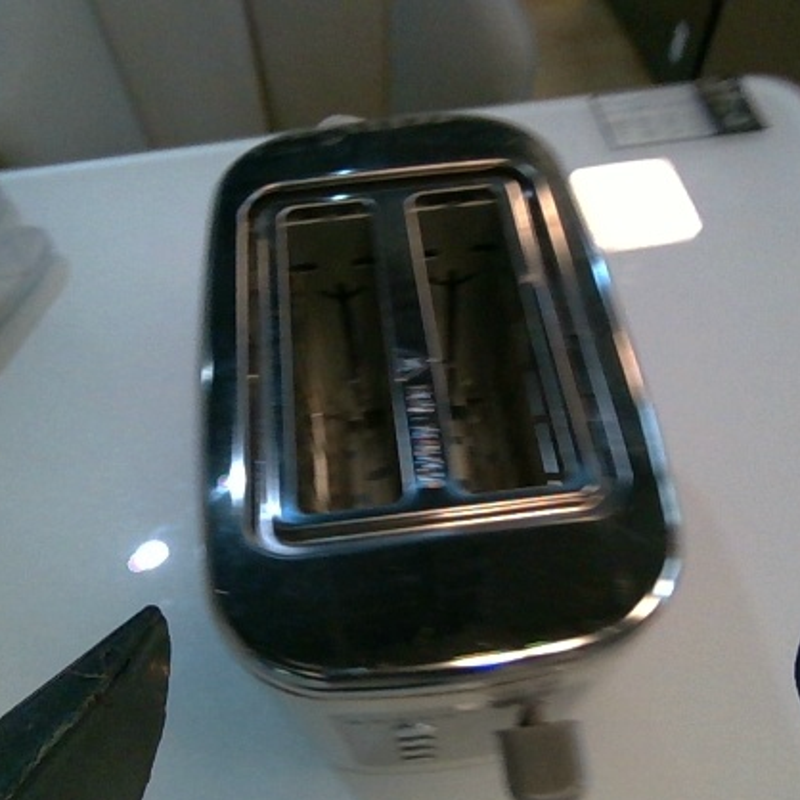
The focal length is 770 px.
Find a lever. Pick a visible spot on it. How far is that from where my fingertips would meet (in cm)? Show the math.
Where the fingertips would meet: at (479, 639), depth ~ 10.0 cm
Lever: at (538, 764), depth ~ 24.9 cm
Ahead = object depth - fingertip depth = 24.9 - 10.0 = 14.9 cm
Right of the fingertips ~ 3.1 cm
Down from the fingertips ~ 7.5 cm
Straight-line distance = sqrt(ahead**2 + right**2 + down**2) = sqrt(14.9**2 + 3.1**2 + 7.5**2) = 17.0 cm
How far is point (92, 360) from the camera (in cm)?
51.9
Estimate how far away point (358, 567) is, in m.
0.23
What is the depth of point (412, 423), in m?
0.26
